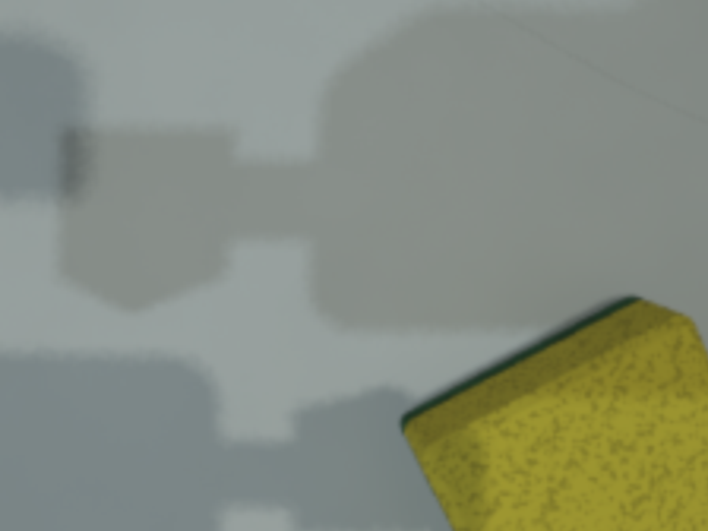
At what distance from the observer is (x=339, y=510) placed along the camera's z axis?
0.260m

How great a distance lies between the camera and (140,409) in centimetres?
25.3

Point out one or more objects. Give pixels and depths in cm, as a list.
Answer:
- sponge [589, 510]: 23.4 cm

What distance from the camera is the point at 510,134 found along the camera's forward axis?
25.6cm

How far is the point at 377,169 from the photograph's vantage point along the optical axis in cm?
25.3
